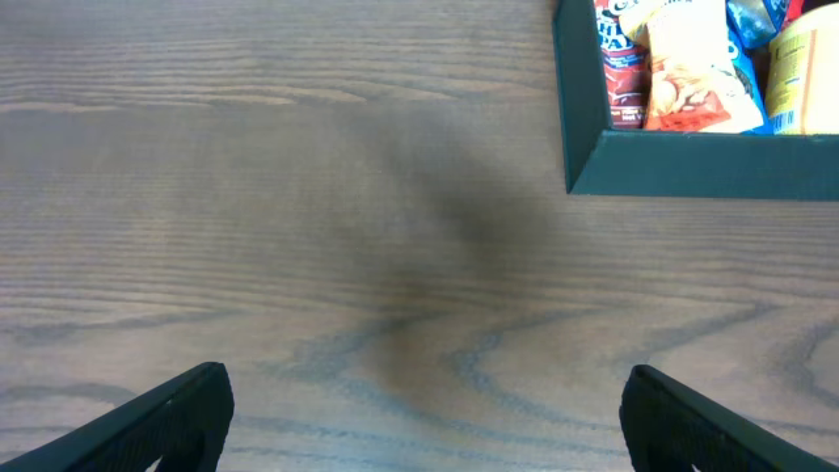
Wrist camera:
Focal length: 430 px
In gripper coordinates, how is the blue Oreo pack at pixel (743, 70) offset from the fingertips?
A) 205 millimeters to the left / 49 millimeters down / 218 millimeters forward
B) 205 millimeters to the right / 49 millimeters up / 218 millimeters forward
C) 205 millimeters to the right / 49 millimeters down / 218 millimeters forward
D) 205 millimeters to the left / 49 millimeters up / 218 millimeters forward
B
